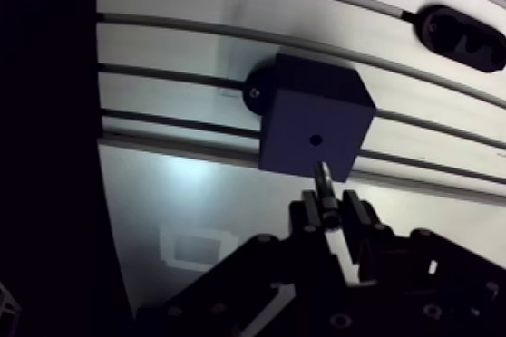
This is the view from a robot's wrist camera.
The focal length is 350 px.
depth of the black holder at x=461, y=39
~9.2 in.
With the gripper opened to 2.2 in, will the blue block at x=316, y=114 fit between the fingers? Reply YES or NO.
NO.
